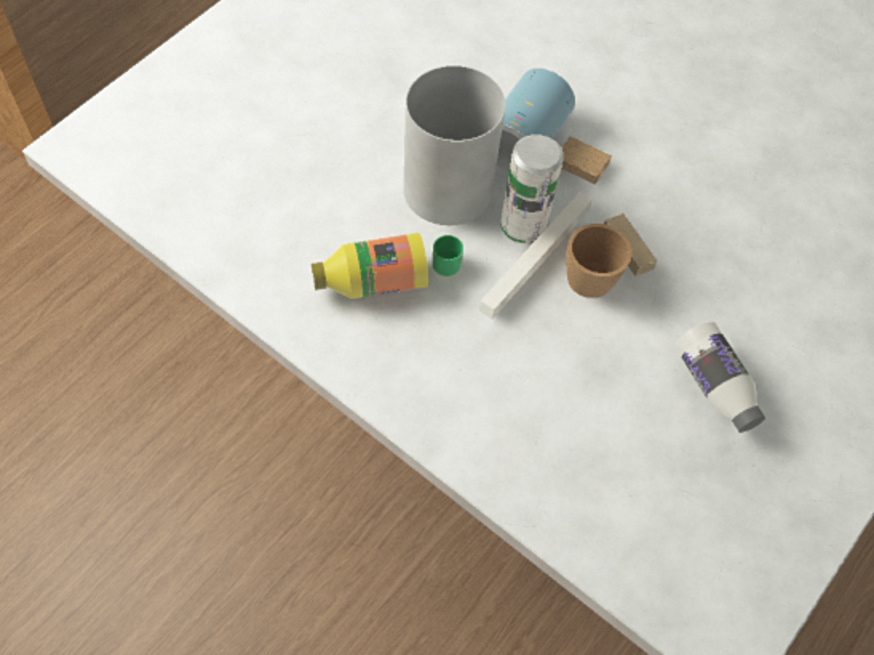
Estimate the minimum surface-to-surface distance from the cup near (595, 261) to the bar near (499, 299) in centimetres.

2.3

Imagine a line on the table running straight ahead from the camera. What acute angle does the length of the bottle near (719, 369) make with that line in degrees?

28

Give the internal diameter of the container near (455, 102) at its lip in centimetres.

10.3

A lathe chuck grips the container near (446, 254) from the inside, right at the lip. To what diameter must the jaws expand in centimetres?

3.2

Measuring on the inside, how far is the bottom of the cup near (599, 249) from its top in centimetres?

5.6

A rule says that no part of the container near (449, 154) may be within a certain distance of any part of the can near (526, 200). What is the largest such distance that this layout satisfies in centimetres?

2.2

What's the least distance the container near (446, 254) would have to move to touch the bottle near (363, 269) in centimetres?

1.4

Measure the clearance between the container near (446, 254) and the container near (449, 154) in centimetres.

3.6

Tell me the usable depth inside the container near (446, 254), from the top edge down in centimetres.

2.9

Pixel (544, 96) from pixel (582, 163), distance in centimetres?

9.2

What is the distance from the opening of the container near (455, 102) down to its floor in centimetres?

14.7

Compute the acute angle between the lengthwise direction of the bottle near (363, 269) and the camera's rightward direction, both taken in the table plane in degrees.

12

